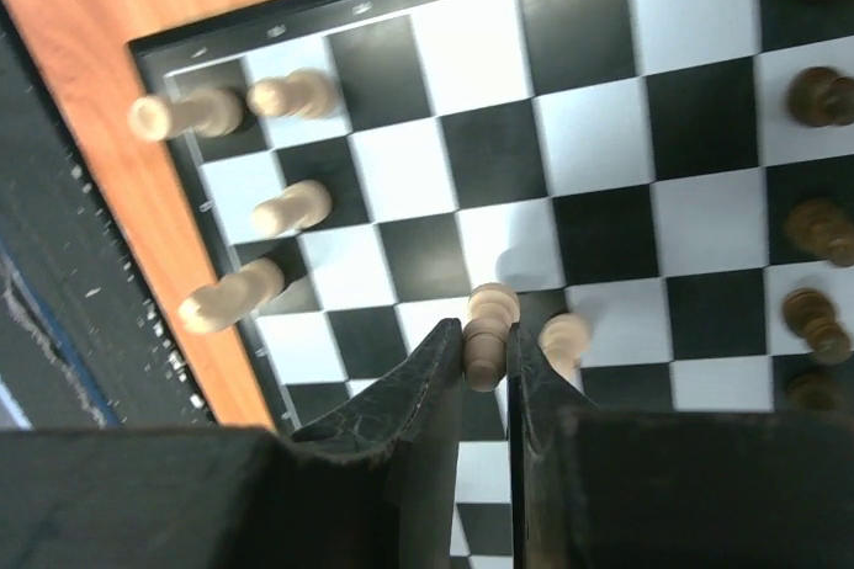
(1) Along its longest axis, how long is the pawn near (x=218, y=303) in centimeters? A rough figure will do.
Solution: Measured end to end, the pawn near (x=218, y=303) is approximately 4 cm.
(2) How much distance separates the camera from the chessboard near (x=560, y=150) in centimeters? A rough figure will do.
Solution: The chessboard near (x=560, y=150) is at a depth of 17 cm.
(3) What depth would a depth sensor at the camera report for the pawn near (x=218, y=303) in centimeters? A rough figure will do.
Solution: Measured from the camera, the pawn near (x=218, y=303) is 18 cm away.
